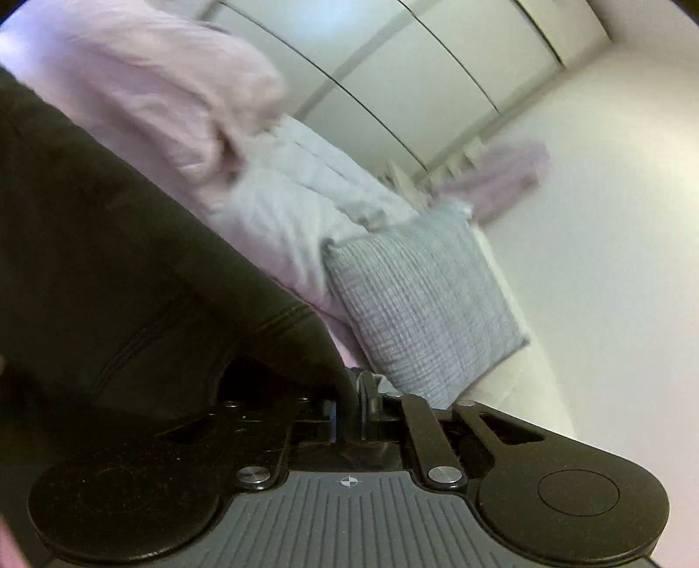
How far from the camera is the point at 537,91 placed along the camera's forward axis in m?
1.53

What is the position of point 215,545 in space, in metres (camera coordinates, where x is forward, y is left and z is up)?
(0.036, 0.020, -0.038)

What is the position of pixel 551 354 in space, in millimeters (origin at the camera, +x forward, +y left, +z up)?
(786, -598, -163)

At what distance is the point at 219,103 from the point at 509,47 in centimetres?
200.3

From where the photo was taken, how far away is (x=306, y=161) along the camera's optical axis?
2.381 ft

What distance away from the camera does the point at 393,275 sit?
54.9 cm

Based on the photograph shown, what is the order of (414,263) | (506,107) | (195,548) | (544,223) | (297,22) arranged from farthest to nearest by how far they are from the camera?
(506,107)
(297,22)
(544,223)
(414,263)
(195,548)

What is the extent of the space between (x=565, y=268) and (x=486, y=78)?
4.671 ft

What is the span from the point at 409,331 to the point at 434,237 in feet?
0.64

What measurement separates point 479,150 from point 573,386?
4.454 feet

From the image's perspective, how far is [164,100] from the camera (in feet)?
1.00

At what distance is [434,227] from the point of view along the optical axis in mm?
625

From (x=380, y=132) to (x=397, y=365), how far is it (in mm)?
1748

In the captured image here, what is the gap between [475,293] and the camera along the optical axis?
0.64m

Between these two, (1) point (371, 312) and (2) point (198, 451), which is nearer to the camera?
(2) point (198, 451)

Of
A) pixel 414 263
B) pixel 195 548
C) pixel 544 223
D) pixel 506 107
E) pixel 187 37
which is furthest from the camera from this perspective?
pixel 506 107

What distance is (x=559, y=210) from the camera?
1.03 meters

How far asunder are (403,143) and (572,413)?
71.05 inches

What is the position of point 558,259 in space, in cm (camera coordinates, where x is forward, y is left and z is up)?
(94.3, -74.5, 13.1)

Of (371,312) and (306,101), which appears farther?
(306,101)

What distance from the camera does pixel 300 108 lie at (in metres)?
1.75

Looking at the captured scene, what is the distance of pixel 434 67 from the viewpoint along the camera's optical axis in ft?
5.03

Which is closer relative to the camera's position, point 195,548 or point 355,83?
point 195,548
